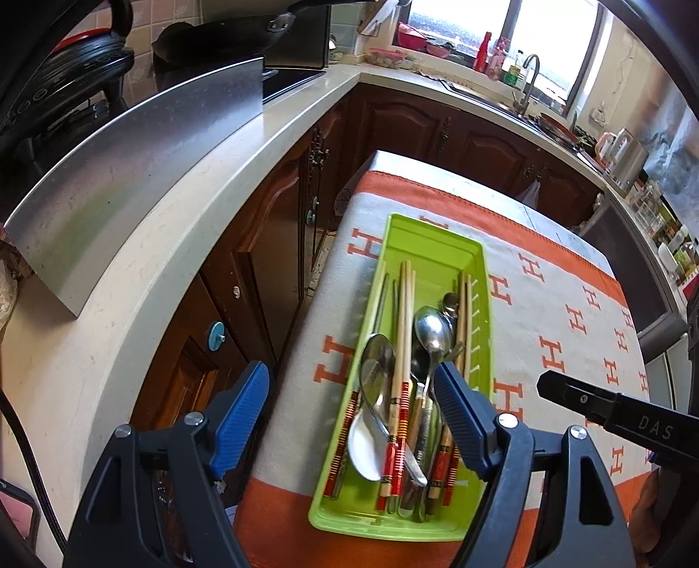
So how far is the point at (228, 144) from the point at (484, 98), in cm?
129.6
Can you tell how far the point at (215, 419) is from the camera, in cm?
7.3
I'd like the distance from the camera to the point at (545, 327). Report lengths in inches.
11.5
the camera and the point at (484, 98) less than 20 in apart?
No.
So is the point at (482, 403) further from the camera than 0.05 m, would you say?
Yes.
